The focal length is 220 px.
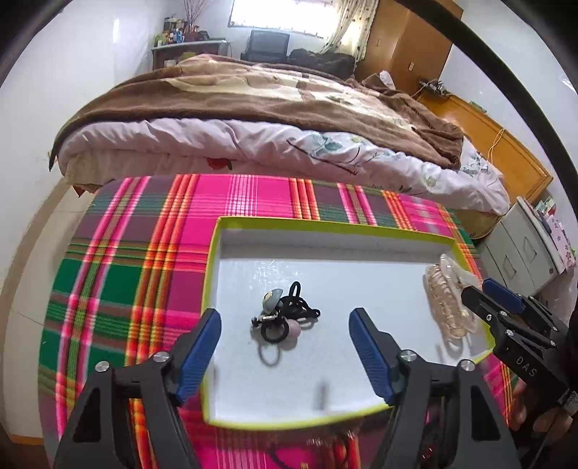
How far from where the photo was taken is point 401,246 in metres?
0.222

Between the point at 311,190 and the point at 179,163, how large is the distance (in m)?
0.385

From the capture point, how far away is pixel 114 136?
1.176 feet

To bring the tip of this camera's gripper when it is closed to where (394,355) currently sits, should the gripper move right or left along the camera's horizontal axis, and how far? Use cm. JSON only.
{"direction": "right", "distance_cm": 4.3}

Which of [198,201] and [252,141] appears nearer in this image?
[198,201]

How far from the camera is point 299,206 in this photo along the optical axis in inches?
9.74

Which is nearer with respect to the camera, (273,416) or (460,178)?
(273,416)

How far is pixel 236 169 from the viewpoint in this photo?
50.4 cm

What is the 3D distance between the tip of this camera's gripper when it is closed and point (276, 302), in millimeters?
20

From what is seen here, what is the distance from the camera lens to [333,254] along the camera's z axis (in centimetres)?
20.9

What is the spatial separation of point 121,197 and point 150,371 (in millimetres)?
232

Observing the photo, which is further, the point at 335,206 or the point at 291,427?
the point at 335,206

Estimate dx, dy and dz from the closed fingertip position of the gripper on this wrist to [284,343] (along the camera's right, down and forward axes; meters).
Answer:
(-0.001, 0.032, 0.023)

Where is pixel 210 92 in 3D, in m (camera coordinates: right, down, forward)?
(-0.253, -0.534, 0.568)

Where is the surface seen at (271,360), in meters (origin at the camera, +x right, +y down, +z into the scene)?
(-0.010, 0.077, 0.144)

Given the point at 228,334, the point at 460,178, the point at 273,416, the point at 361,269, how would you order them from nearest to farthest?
the point at 273,416 → the point at 228,334 → the point at 361,269 → the point at 460,178

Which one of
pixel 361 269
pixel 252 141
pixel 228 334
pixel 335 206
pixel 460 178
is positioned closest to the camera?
pixel 228 334

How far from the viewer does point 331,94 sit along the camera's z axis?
35.55 inches

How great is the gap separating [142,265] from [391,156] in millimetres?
623

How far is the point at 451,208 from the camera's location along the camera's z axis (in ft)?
2.131

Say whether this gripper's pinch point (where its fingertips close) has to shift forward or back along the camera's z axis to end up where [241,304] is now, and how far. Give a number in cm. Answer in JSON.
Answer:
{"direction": "forward", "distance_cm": 3.6}

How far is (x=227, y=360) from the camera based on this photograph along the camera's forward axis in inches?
5.42

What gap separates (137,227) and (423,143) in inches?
41.53

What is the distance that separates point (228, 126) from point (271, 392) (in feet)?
1.733

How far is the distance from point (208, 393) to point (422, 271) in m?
0.243

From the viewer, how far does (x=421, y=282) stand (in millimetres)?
213

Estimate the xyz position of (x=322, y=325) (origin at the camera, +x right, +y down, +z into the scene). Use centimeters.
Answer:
(2.8, 5.8, 16.7)
